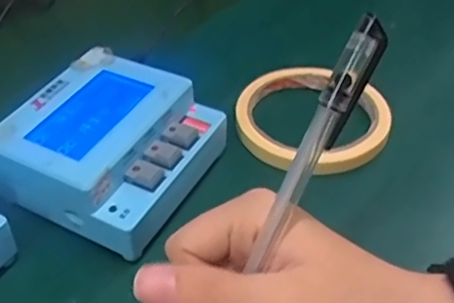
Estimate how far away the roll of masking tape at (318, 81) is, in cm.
36.2
